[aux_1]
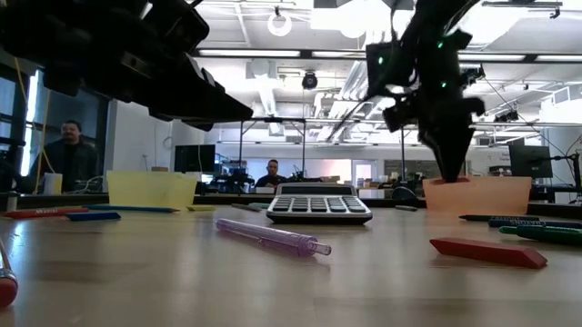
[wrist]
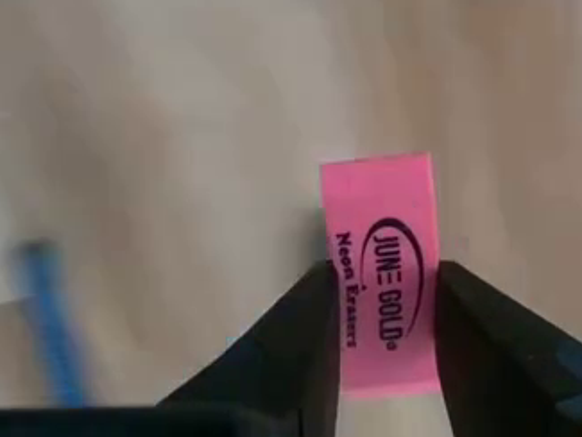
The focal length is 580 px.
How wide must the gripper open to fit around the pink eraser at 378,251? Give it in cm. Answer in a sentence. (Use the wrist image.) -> In reality, the pink eraser at 378,251 is 1.7 cm wide.
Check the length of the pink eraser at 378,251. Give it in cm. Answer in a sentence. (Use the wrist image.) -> The estimated length of the pink eraser at 378,251 is 4.2 cm.
